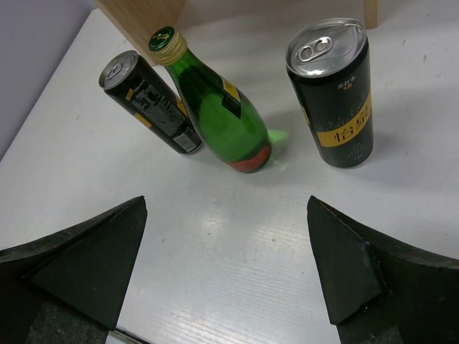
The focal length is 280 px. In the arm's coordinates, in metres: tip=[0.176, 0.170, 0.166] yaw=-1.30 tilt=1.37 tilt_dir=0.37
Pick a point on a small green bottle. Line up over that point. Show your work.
Small green bottle: at (226, 117)
Where the gripper would land: (302, 257)
Gap right in the picture ≈ -0.036 m
Gap up in the picture ≈ 0.114 m
Picture right, in the arm's axes = (cos(yaw), sin(yaw)) = (cos(-1.30), sin(-1.30)) = (0.267, -0.964)
Picture up, in the arm's axes = (-sin(yaw), cos(yaw)) = (0.964, 0.267)
Move = gap right × picture right + gap up × picture up = -0.036 × (0.267, -0.964) + 0.114 × (0.964, 0.267) = (0.100, 0.065) m
Target = tip + move = (0.176, 0.170) + (0.100, 0.065) = (0.276, 0.235) m
Length of the move = √(0.100² + 0.065²) = 0.119 m
Lined up before moving (within 0.02 m)? 0.119 ≥ 0.02, so no
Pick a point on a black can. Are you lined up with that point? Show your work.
Black can: at (150, 104)
Where the gripper would land: (302, 257)
Gap right in the picture ≈ -0.131 m
Gap up in the picture ≈ 0.160 m
Picture right, in the arm's axes = (cos(yaw), sin(yaw)) = (cos(-1.30), sin(-1.30)) = (0.267, -0.964)
Picture up, in the arm's axes = (-sin(yaw), cos(yaw)) = (0.964, 0.267)
Move = gap right × picture right + gap up × picture up = -0.131 × (0.267, -0.964) + 0.160 × (0.964, 0.267) = (0.119, 0.169) m
Target = tip + move = (0.176, 0.170) + (0.119, 0.169) = (0.295, 0.339) m
Length of the move = √(0.119² + 0.169²) = 0.207 m
Lined up (within 0.02 m)? 0.207 ≥ 0.02, so no
